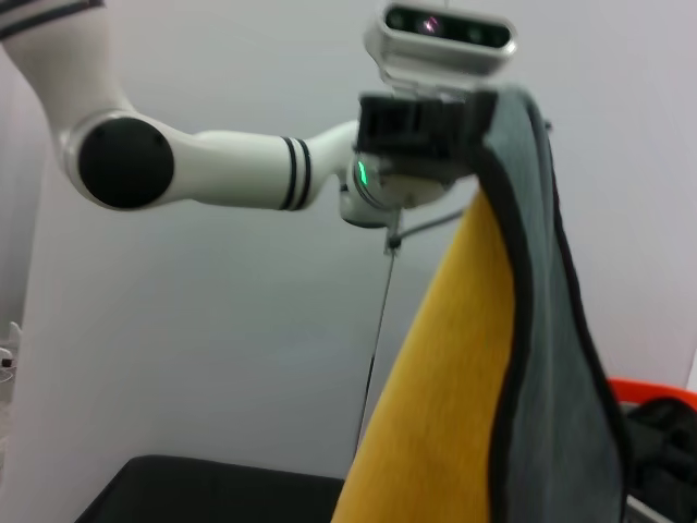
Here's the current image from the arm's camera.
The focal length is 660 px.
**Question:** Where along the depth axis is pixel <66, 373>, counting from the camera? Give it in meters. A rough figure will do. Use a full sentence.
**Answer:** Along the camera's viewing axis, pixel <66, 373> is 0.77 m out.

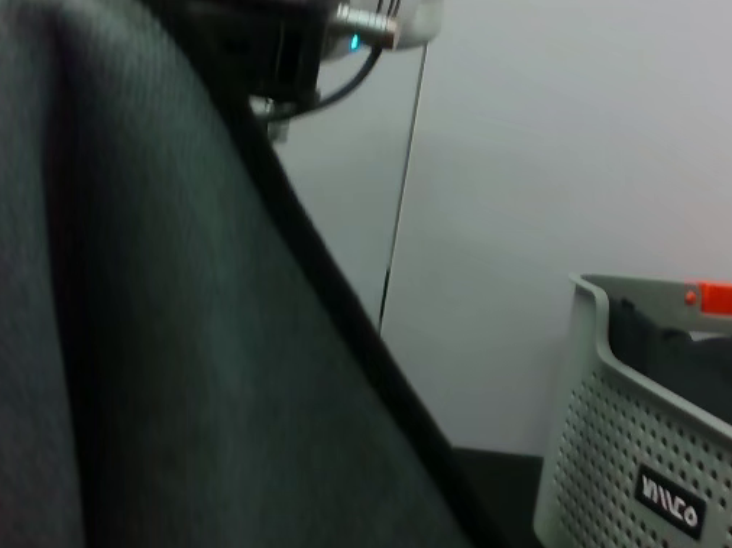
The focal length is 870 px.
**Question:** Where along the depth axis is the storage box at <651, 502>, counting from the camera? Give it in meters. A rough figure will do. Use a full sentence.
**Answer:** Along the camera's viewing axis, the storage box at <651, 502> is 0.49 m out.

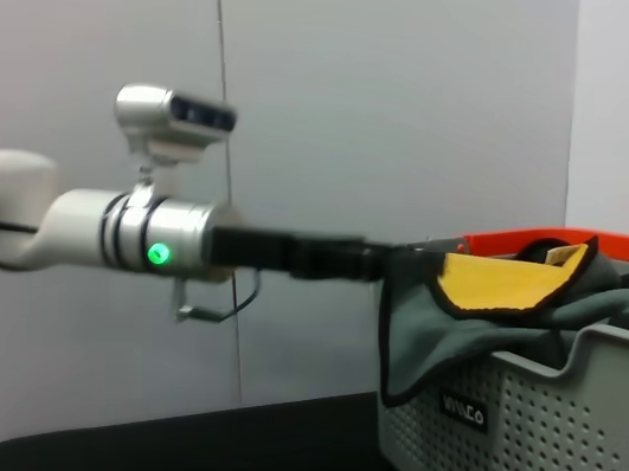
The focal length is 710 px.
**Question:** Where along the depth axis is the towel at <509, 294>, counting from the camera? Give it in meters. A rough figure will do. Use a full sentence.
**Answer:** Along the camera's viewing axis, the towel at <509, 294> is 0.51 m out.

